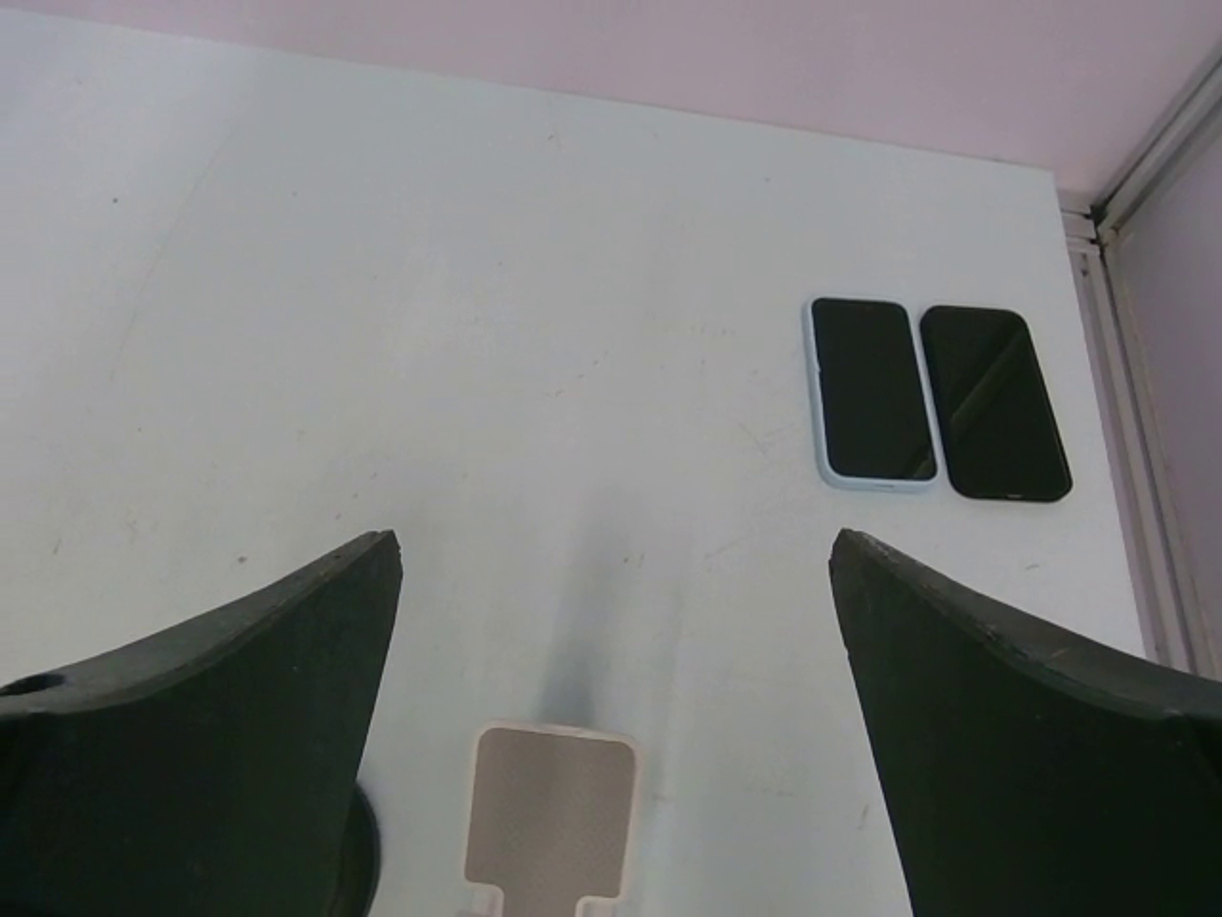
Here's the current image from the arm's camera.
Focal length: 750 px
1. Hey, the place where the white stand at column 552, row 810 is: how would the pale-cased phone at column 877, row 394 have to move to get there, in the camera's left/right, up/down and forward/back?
19.4 cm left, 17.4 cm down, 21.5 cm back
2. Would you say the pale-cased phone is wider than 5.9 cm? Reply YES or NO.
YES
